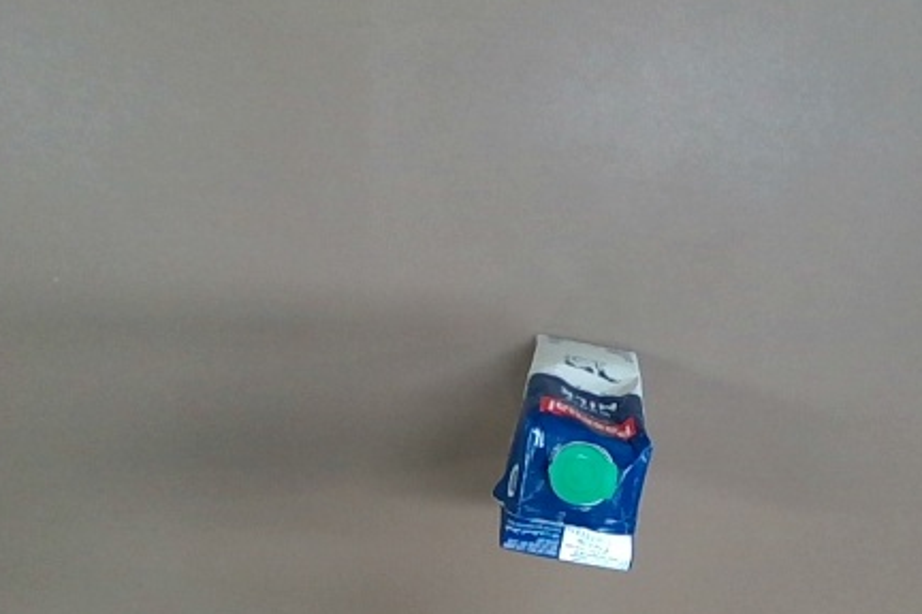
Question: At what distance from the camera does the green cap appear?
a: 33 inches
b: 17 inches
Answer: b

